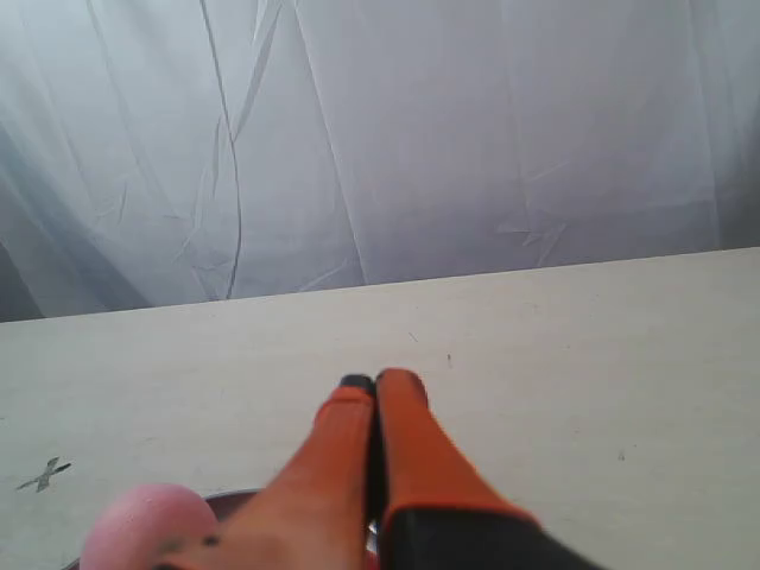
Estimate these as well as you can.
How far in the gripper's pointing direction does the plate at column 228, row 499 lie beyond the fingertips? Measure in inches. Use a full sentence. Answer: Along the gripper's pointing direction, the plate at column 228, row 499 lies ahead of the fingertips by 9.4 in.
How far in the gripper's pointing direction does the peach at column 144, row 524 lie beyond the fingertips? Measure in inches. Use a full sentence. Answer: Along the gripper's pointing direction, the peach at column 144, row 524 lies ahead of the fingertips by 5.9 in.
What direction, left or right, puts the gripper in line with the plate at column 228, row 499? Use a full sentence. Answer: Relative to the gripper, the plate at column 228, row 499 is on the left.
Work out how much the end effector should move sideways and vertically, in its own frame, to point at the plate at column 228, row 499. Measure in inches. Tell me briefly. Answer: You'd move 4.1 in left and 9.4 in down.
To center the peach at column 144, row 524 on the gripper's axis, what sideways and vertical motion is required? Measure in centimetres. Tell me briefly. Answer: Move 12.5 cm left and 17.4 cm down.
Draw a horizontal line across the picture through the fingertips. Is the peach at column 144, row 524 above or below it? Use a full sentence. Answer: In the picture, the peach at column 144, row 524 is below the fingertips.
